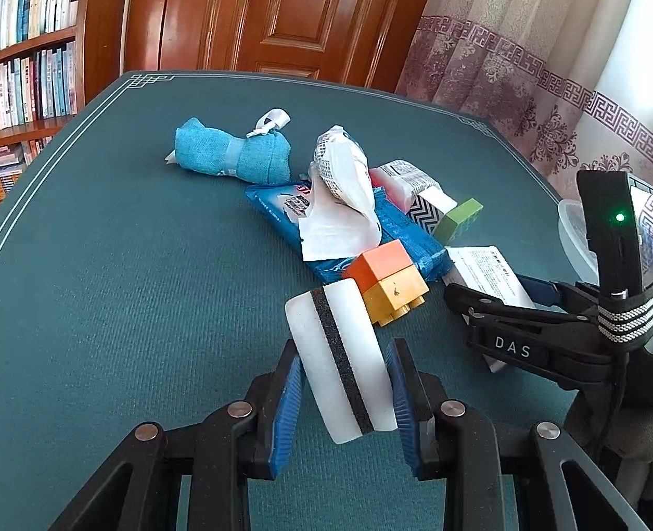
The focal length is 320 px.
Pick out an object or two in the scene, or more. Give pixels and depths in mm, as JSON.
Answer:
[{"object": "white sponge block", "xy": [342, 362], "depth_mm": 108}, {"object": "rolled blue cloth", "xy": [233, 151], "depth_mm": 246}, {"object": "teal table mat", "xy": [113, 289], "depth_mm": 170}]

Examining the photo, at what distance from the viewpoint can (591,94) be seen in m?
0.39

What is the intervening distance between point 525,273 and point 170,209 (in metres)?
0.33

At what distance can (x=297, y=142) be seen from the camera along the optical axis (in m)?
0.34

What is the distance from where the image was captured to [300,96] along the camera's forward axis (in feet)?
1.45

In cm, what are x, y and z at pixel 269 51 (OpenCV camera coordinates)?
(-17.1, -59.8, 74.5)

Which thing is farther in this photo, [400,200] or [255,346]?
[400,200]

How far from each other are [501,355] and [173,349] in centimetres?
17.5

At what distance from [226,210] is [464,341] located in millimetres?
202

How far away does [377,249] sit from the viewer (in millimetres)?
186

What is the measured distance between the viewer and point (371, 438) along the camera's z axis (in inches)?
5.87

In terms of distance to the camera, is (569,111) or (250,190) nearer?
(250,190)

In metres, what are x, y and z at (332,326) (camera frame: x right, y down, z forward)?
(0.002, 0.022, 0.112)

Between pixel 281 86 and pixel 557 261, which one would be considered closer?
pixel 557 261

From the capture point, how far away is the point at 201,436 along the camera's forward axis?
64 millimetres

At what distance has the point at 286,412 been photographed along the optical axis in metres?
0.08

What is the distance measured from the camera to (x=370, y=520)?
0.12m

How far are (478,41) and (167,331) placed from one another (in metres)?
0.70
